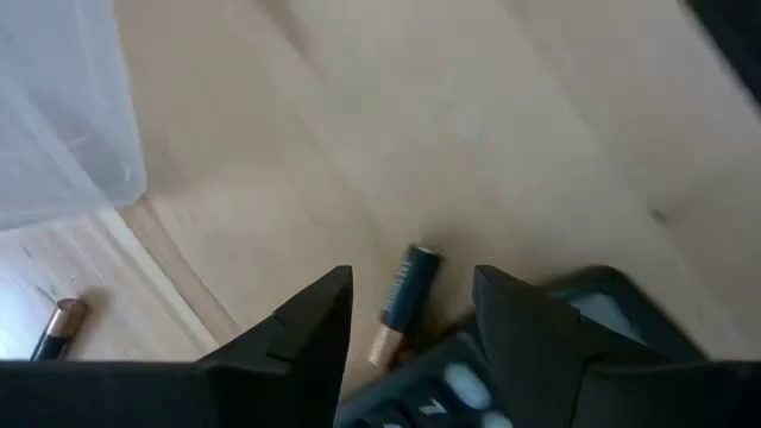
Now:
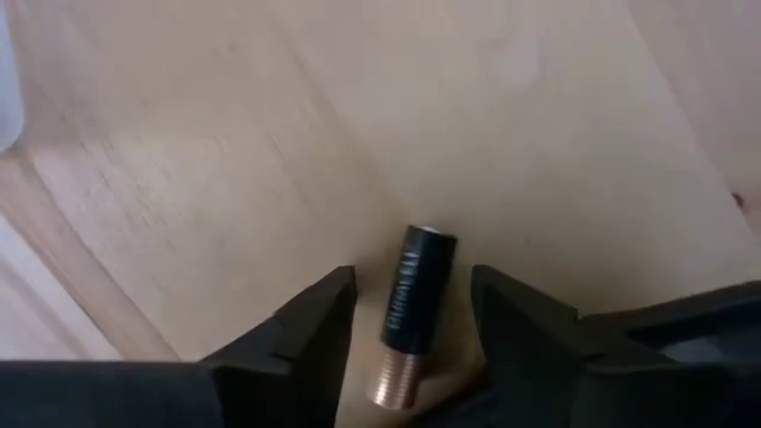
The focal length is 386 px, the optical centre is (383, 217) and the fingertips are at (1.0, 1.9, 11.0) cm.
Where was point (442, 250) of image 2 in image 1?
[432, 265]
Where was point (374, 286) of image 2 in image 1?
[372, 281]
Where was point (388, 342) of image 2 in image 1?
[384, 322]
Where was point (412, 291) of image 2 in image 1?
[404, 288]
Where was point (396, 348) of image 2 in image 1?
[390, 327]
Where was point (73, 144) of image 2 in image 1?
[174, 193]
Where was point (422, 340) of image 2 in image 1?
[410, 323]
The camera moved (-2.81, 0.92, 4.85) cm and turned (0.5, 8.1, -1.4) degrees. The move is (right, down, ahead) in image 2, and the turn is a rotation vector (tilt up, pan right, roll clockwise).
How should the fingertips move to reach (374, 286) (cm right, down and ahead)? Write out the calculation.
Same point in image 1: (372, 281)
Lens distortion: small
With the camera's turn undone = (372, 281) rotated by (-0.5, -8.1, 1.4) degrees = (315, 284)
Disparity in x = 315 - 374 = -59 px
Pixels from centre = 315 - 383 = -68 px
Depth = (focal length * move right - pixels from centre * move ahead) / disparity = (386 * (-2.81) - (-68) * 4.85) / (-59) = (-1084.66 - (-329.8)) / (-59) = -754.86 / (-59) = 12.8 cm
Right of the camera = (x - centre x) * depth / focal length = (374 - 383) * 12.8 / 386 = -0.3 cm
Down from the camera = (y - centre y) * depth / focal length = (286 - 217) * 12.8 / 386 = 2.3 cm
Offset = (right, down, depth) - fingertips = (-0.3, 2.3, 12.8) - (1.0, 1.9, 11.0) = (-1.3, 0.4, 1.8) cm
Would closing now pinch that exact spot? no
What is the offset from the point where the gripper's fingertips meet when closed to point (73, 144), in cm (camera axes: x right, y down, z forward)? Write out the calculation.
Same point in image 1: (174, 193)
Lens distortion: small
With the camera's turn undone = (174, 193) rotated by (-0.5, -8.1, 1.4) degrees = (98, 188)
Disparity in y = 188 - 144 = 44 px
Pixels from centre = 188 - 217 = -29 px
Depth = (focal length * move down - pixels from centre * move ahead) / disparity = (386 * 0.92 - (-29) * 4.85) / 44 = (355.12 - (-140.65)) / 44 = 495.77 / 44 = 11.3 cm
Right of the camera = (x - centre x) * depth / focal length = (73 - 383) * 11.3 / 386 = -9.1 cm
Down from the camera = (y - centre y) * depth / focal length = (144 - 217) * 11.3 / 386 = -2.1 cm
Offset = (right, down, depth) - fingertips = (-9.1, -2.1, 11.3) - (1.0, 1.9, 11.0) = (-10.1, -4.0, 0.3) cm
Would closing now pinch that exact spot? no
